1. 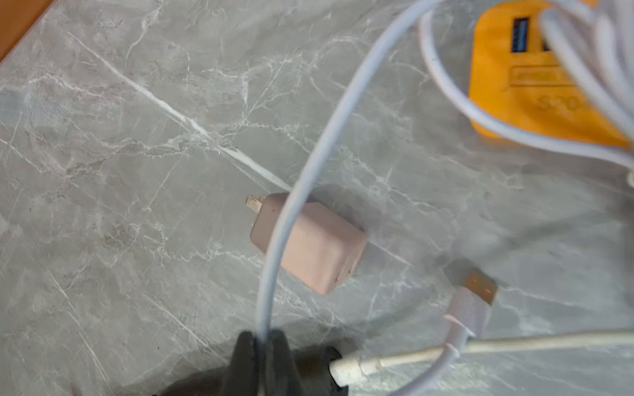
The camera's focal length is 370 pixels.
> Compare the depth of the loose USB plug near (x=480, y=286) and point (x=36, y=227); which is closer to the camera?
the loose USB plug near (x=480, y=286)
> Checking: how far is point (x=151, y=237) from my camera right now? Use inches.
approximately 10.8 inches
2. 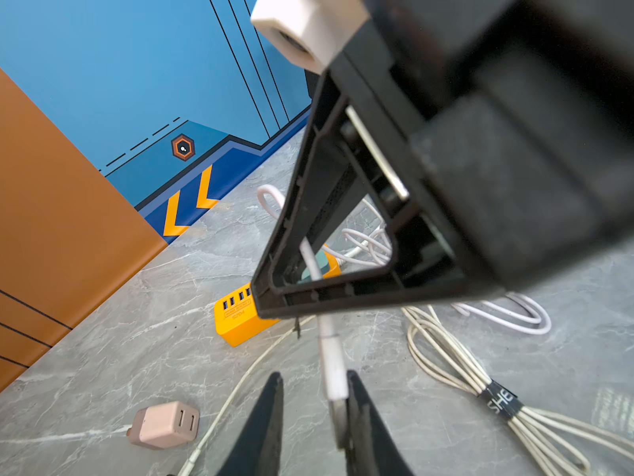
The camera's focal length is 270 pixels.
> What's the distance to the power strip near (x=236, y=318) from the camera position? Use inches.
approximately 12.1 inches
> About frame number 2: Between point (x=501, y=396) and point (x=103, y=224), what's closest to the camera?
point (x=501, y=396)
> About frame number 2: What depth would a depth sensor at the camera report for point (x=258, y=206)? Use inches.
approximately 19.7 inches
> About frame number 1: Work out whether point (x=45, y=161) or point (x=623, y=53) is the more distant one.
point (x=45, y=161)
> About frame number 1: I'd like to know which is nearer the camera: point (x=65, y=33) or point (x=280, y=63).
point (x=280, y=63)
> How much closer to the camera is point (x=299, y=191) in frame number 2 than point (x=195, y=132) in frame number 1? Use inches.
6.5 inches
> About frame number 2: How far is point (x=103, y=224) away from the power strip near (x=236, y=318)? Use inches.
approximately 13.0 inches
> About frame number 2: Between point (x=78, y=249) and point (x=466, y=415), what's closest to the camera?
point (x=466, y=415)
